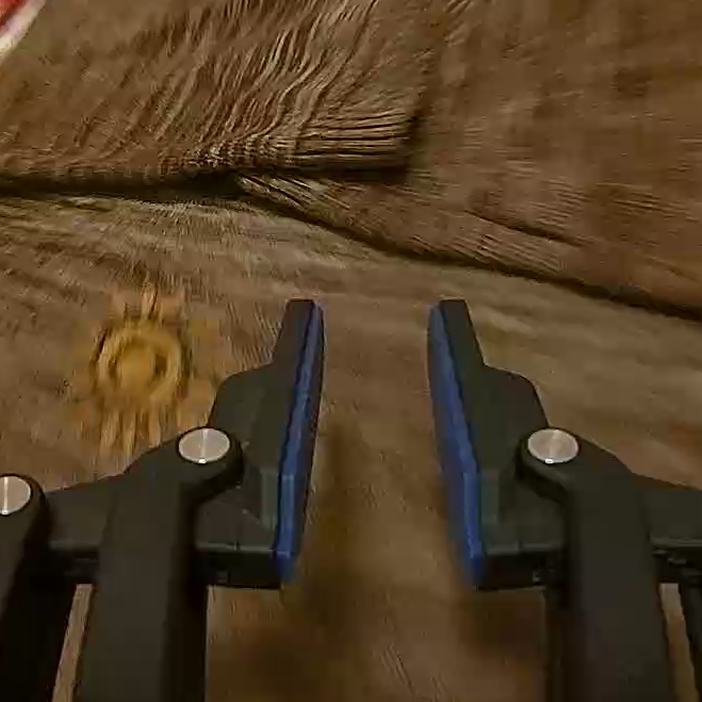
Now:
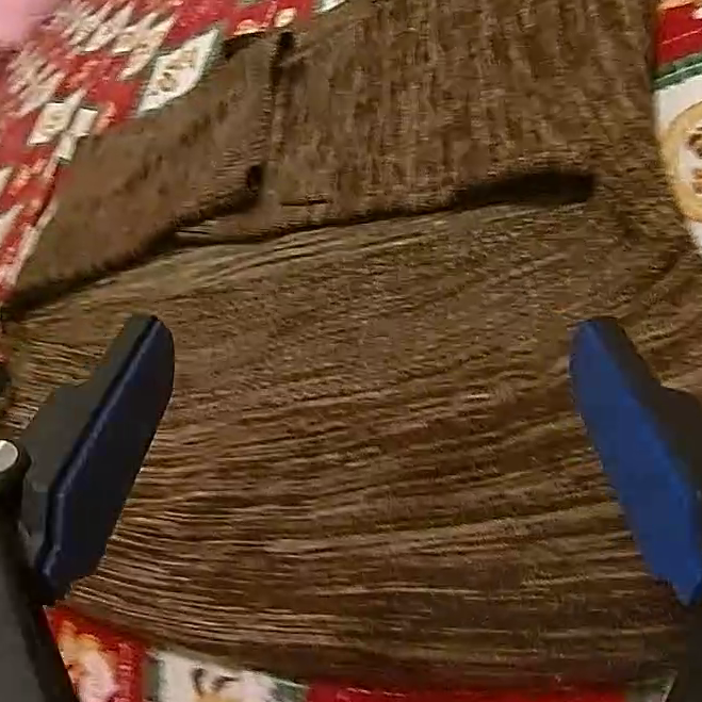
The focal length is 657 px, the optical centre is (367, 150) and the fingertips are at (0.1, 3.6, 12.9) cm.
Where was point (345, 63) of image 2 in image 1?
out of view
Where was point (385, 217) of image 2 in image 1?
[678, 317]
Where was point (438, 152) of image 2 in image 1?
out of view
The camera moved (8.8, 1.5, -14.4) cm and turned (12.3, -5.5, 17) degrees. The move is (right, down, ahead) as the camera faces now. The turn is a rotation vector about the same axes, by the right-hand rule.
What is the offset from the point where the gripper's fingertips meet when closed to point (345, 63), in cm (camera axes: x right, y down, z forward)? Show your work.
Match in image 1: out of view, so can't triangulate
Depth by eye ≈ 34.8 cm
Right of the camera = (x − centre x) × depth ÷ focal length = (345 − 367) × 34.8 ÷ 657 = -1.2 cm
Down from the camera = (y − centre y) × depth ÷ focal length = (63 − 150) × 34.8 ÷ 657 = -4.6 cm
Offset = (right, down, depth) − fingertips = (-1.2, -4.6, 34.8) − (0.1, 3.6, 12.9) = (-1.3, -8.2, 21.9) cm
Would closing now pinch that exact spot? no
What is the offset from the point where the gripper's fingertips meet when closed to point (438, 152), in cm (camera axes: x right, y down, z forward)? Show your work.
Match in image 1: out of view, so can't triangulate
Depth by eye ≈ 25.5 cm
Right of the camera = (x − centre x) × depth ÷ focal length = (438 − 367) × 25.5 ÷ 657 = 2.8 cm
Down from the camera = (y − centre y) × depth ÷ focal length = (152 − 150) × 25.5 ÷ 657 = 0.1 cm
Offset = (right, down, depth) − fingertips = (2.8, 0.1, 25.5) − (0.1, 3.6, 12.9) = (2.7, -3.5, 12.6) cm
Would closing now pinch that exact spot? no
